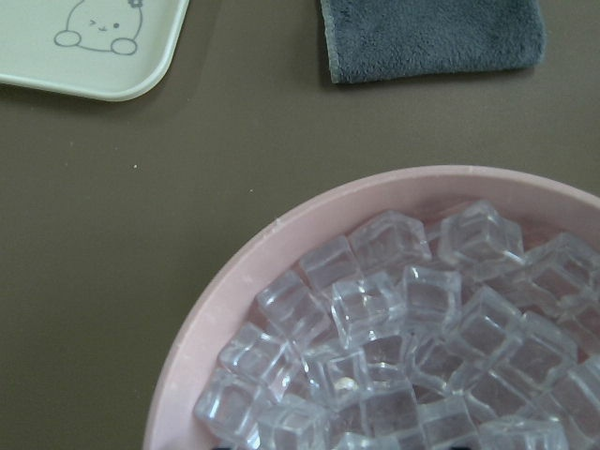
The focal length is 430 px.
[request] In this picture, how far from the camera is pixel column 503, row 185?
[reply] Roughly 15.6 centimetres.
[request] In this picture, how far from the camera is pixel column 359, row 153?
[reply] Roughly 25.5 centimetres.
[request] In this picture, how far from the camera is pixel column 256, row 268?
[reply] Roughly 15.8 centimetres.
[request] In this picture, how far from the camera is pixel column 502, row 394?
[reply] Roughly 17.5 centimetres.
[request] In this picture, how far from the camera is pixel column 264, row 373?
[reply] Roughly 17.2 centimetres.
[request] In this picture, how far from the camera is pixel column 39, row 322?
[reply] Roughly 25.5 centimetres.
